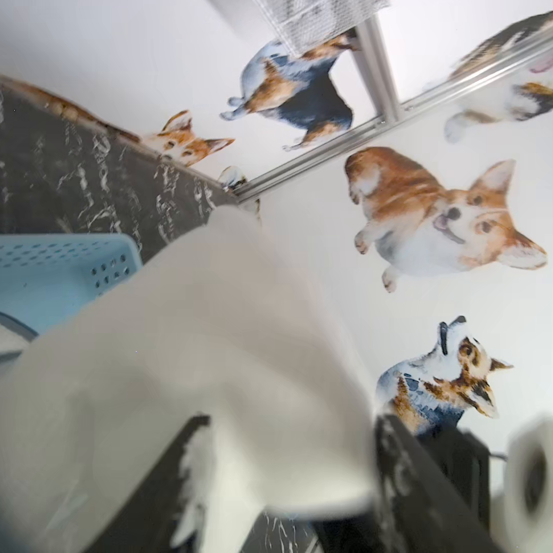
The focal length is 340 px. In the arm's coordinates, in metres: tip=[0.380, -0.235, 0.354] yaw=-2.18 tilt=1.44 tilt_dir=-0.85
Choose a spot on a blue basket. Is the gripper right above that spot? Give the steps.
Blue basket: pixel (29, 278)
Going straight down, the gripper lands at: (297, 433)
Gap right in the image ~ 0.013 m, ignoring height (the point only appears left of the landing spot because of the viewpoint)
Gap up in the image ~ 0.205 m
Image right, in the arm's axes = (cos(yaw), sin(yaw)) = (cos(-2.18), sin(-2.18)) = (-0.572, -0.820)
Image up, in the arm's axes = (-sin(yaw), cos(yaw)) = (0.820, -0.572)
Move = gap right * image right + gap up * image up = 0.013 * (-0.572, -0.820) + 0.205 * (0.820, -0.572) = (0.161, -0.128) m
Goal = tip + move = (0.380, -0.235) + (0.161, -0.128) = (0.541, -0.363) m
Length of the move = sqrt(0.161**2 + (-0.128)**2) = 0.206 m
Lined up (within 0.02 m)? 0.206 >= 0.02, so no
